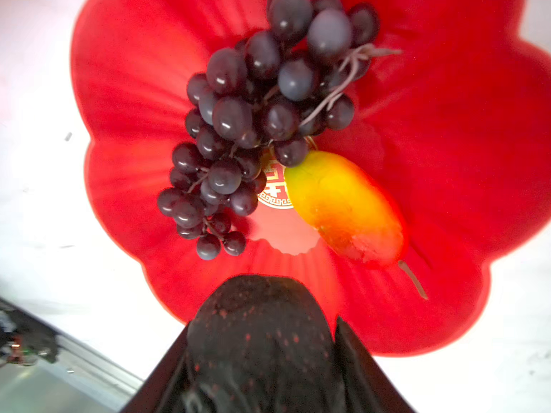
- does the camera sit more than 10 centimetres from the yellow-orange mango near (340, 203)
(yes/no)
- Yes
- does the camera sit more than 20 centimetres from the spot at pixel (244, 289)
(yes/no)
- No
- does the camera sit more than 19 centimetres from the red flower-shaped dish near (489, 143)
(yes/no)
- No
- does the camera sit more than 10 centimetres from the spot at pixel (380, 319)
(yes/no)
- Yes
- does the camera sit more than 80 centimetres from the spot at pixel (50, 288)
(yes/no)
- No
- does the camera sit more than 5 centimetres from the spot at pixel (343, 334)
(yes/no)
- Yes
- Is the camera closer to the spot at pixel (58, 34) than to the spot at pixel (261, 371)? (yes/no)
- No
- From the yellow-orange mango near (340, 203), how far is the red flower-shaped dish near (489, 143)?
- 6.8 centimetres
